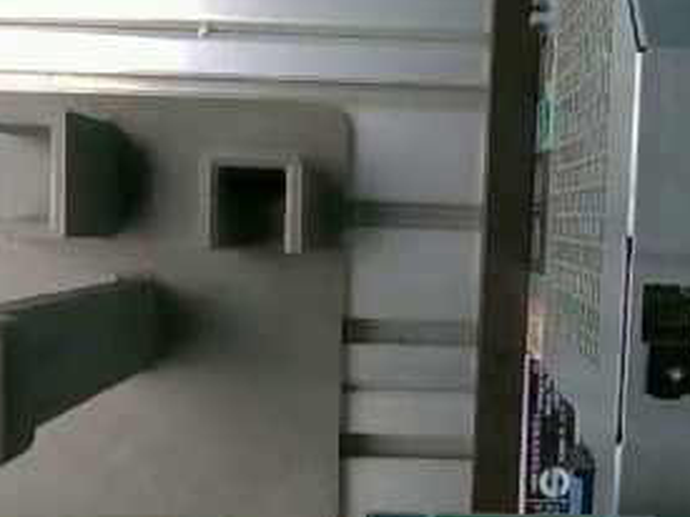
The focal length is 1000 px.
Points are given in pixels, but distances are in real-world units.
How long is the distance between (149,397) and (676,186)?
0.734 feet

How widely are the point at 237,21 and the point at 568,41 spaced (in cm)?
13.0

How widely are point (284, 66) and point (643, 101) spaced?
0.192m

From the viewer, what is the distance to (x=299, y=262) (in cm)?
33.6

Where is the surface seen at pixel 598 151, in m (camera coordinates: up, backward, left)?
(0.022, -0.200, -0.052)

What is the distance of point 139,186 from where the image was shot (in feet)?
1.117

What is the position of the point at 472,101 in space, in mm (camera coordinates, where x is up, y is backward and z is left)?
(52, -334, -43)

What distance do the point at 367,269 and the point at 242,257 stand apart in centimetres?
4.2

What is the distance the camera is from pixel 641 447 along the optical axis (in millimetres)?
166

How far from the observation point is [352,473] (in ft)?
1.124

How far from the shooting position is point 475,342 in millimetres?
337

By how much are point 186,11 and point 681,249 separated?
22.2cm

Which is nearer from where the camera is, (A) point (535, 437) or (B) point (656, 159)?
(B) point (656, 159)

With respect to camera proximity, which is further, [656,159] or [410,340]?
[410,340]

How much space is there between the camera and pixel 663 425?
0.544ft

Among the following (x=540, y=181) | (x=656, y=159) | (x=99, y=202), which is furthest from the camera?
(x=99, y=202)

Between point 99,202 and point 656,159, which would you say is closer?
point 656,159

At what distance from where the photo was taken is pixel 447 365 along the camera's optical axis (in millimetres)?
338

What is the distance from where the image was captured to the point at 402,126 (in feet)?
1.103

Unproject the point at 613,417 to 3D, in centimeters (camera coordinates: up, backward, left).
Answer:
(-2.8, -17.2, -4.8)

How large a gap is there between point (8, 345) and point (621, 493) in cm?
12.2

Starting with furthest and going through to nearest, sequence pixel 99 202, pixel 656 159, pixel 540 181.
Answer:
pixel 99 202 → pixel 540 181 → pixel 656 159

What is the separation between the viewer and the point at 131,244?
0.341 m
